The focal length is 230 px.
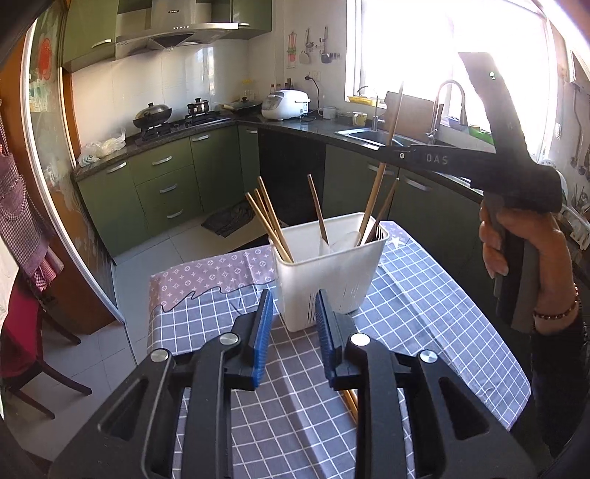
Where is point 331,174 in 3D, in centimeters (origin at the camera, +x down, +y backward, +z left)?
(-34.4, -111.4, -19.4)

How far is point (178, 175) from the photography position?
1.451 metres

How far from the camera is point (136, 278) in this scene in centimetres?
132.1

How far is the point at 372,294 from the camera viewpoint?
0.388 metres

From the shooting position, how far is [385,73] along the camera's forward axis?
44.67 inches

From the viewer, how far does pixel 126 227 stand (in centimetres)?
133.7

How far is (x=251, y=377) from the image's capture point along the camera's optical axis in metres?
0.064

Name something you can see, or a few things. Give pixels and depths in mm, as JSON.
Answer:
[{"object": "rice cooker", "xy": [285, 105], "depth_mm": 1290}, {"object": "checked tablecloth", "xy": [424, 294], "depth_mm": 382}, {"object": "white utensil holder", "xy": [328, 272], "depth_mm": 260}, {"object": "tiled floor", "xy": [191, 243], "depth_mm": 1630}]

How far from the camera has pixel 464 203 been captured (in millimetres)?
641

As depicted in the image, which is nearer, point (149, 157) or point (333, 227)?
point (333, 227)

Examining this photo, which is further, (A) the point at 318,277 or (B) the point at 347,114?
(B) the point at 347,114

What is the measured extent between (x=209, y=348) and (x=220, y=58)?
7.915 feet

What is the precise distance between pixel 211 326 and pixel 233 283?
99mm

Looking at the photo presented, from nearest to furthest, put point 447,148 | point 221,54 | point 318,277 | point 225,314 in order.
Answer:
point 447,148 < point 318,277 < point 225,314 < point 221,54

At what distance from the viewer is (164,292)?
0.387m

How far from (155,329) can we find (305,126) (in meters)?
1.254

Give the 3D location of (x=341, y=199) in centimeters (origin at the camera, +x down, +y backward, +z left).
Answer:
(-21.4, -113.9, -24.9)

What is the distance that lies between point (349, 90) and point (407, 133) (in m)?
0.564
